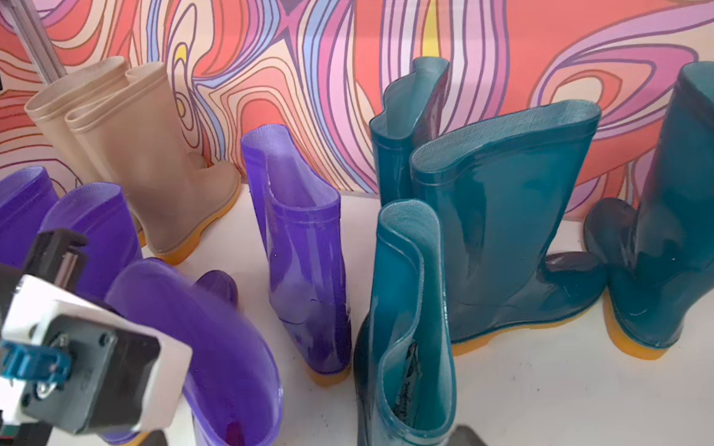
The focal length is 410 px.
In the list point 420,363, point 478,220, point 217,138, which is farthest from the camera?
point 217,138

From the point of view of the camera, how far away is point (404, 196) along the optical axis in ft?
1.421

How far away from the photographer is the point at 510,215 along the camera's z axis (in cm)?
41.2

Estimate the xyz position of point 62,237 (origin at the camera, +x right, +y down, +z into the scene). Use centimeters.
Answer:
(-15.0, 0.7, 19.2)

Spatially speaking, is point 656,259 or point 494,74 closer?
point 656,259

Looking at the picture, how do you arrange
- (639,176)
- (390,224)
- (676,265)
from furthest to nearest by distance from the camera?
(639,176)
(676,265)
(390,224)

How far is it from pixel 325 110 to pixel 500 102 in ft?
0.927

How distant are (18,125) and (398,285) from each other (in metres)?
0.832

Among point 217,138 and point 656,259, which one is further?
point 217,138

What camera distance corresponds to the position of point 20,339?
144mm

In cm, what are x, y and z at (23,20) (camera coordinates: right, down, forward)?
(-62.1, -35.2, 68.8)

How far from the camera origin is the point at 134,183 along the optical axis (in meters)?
0.544

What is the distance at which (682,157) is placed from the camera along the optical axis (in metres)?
0.417

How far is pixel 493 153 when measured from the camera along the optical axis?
0.365 meters

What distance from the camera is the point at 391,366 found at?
0.762 feet

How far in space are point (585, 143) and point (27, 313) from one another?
41.8 centimetres

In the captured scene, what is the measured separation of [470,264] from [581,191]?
1.194 ft

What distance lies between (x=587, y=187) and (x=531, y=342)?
0.285 metres

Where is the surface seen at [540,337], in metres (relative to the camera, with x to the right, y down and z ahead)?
(0.226, 0.134, 0.541)

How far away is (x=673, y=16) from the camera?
53.0 cm

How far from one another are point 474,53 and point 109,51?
66.0 centimetres

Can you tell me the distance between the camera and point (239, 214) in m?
0.736

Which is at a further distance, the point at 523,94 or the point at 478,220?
the point at 523,94
